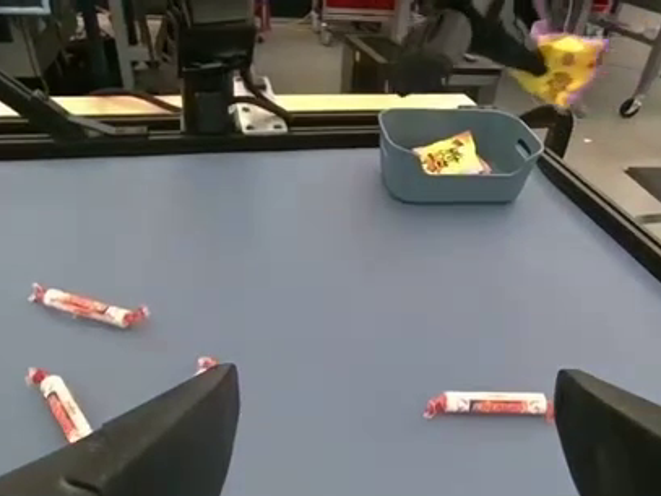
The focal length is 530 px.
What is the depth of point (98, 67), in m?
2.449
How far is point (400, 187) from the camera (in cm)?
51.0
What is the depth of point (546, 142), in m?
0.681
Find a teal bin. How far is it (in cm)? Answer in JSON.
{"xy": [509, 147], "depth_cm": 56.1}
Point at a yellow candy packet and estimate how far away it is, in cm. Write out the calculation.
Location: (570, 51)
Opposite edges: (538, 42), (587, 85)
Apparent size = √((587 - 538)² + (85 - 42)²) = 65 px
True size ≈ 4.7 cm
Depth = focal length × true size / apparent size = 530 × 4.7 / 65 = 38.3 cm
